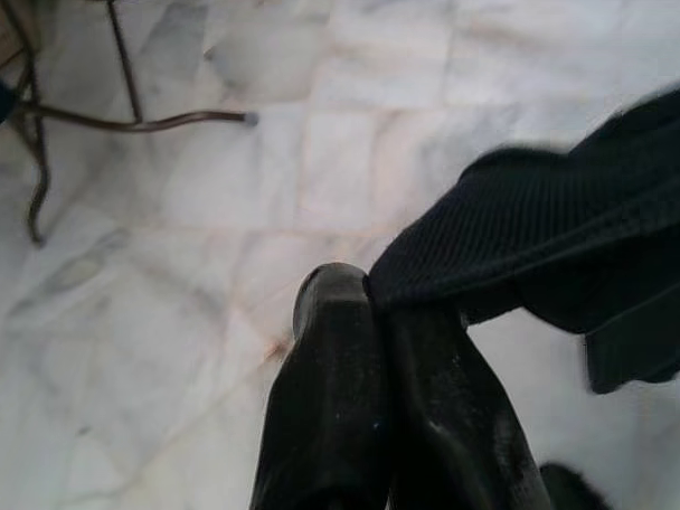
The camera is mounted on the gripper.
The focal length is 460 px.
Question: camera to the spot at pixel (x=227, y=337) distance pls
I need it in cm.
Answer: 81.6 centimeters

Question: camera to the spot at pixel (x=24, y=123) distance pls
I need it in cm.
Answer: 76.1 centimeters

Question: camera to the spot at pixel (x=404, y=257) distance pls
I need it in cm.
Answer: 7.5 centimeters

